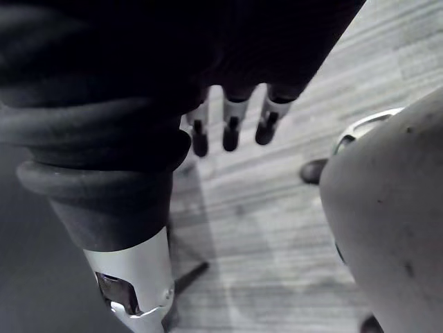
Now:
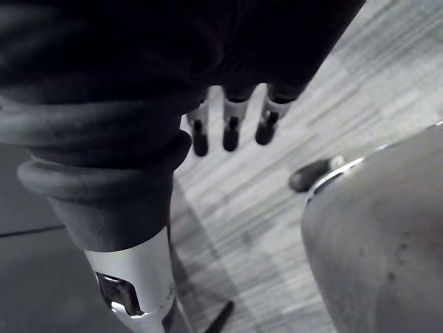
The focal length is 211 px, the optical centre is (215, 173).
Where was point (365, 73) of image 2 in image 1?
[419, 82]
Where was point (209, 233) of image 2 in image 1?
[205, 196]
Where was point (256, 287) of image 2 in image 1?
[234, 257]
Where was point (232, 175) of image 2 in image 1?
[245, 147]
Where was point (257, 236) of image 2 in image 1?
[251, 212]
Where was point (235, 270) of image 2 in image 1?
[220, 236]
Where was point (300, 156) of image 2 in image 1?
[320, 147]
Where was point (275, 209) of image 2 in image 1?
[276, 192]
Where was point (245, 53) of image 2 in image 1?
on the gripper
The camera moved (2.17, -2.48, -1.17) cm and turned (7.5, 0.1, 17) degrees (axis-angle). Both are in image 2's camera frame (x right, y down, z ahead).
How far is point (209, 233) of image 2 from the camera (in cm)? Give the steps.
Match in image 1: (205, 196)
Lens distortion: small
With the camera's turn undone = (205, 196) rotated by (-7.5, -0.1, -17) degrees = (216, 226)
Disparity in x = 216 - 209 = 7 px, too small to triangulate
Depth ≈ 64.6 cm
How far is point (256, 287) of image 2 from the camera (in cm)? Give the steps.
Match in image 1: (234, 257)
Lens distortion: small
With the camera's turn undone = (234, 257) rotated by (-7.5, -0.1, -17) degrees = (264, 280)
Disparity in x = 264 - 256 = 8 px, too small to triangulate
Depth ≈ 59.0 cm
